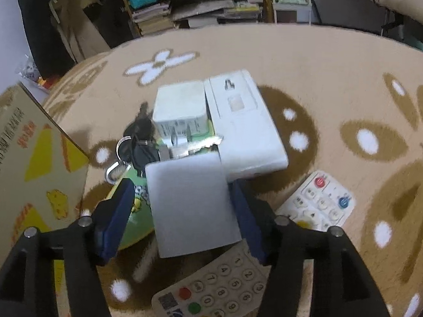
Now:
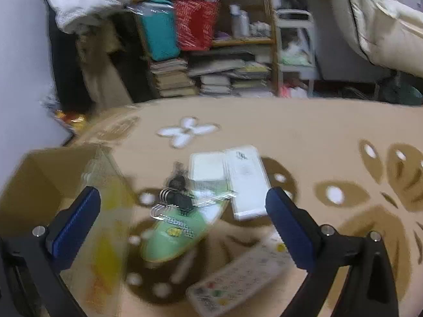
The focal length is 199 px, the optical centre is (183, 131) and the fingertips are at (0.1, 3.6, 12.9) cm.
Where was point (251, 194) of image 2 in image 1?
[247, 138]
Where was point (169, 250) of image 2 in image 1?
[125, 232]
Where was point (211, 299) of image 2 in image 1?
out of view
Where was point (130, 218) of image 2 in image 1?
[79, 185]
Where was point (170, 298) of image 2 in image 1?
[131, 303]
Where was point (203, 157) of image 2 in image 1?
[173, 88]
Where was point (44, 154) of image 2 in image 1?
out of view
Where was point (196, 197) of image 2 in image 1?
[163, 148]
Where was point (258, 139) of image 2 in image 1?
[252, 65]
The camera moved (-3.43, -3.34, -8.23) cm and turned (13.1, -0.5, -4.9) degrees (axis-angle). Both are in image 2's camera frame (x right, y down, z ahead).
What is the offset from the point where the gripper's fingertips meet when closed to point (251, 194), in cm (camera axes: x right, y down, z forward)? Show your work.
Same point in image 1: (247, 138)
Lens distortion: small
Corrected for the turn = (247, 138) rotated by (-13.1, 0.5, 4.9) degrees = (249, 191)
Disparity in y = 191 − 194 = -3 px, too small to triangulate
Estimated depth ≈ 22.3 cm
Right of the camera ≈ 8.2 cm
Down from the camera ≈ 7.7 cm
Offset = (right, down, depth) − fingertips = (8.2, 7.7, 22.3) − (0.1, 3.6, 12.9) = (8.1, 4.1, 9.4) cm
Between the fingers? no
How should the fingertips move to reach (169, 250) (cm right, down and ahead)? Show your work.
Same point in image 1: (125, 232)
Lens distortion: too large to triangulate
Estimated depth ≈ 19.6 cm
Right of the camera ≈ -1.6 cm
Down from the camera ≈ 13.5 cm
Offset = (right, down, depth) − fingertips = (-1.6, 13.5, 19.6) − (0.1, 3.6, 12.9) = (-1.7, 9.9, 6.7) cm
Between the fingers? no
